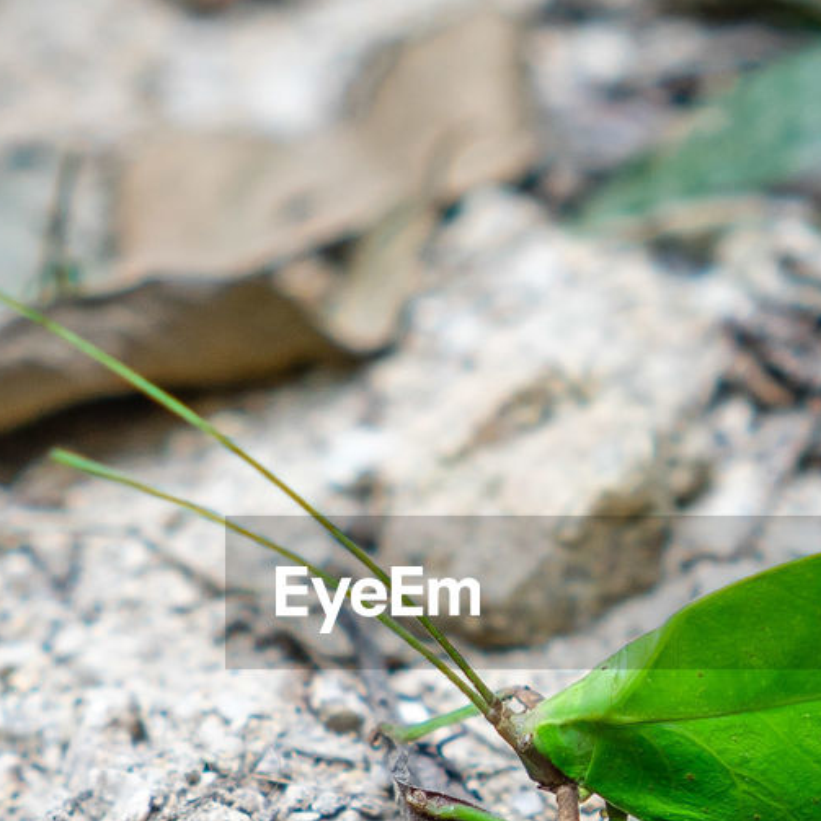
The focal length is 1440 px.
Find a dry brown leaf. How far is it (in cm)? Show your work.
Pixel: (335, 172)
Edges: (121, 247), (523, 84)
Apparent size = √((523 - 121)² + (247 - 84)²) = 434 px
Actual size ≈ 4.6 cm
Distance from the camera = focal length · actual size / apparent size = 1440 · 4.6 / 434 = 15.3 cm
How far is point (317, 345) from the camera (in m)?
0.140
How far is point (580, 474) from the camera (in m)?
0.123
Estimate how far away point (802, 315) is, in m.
0.142
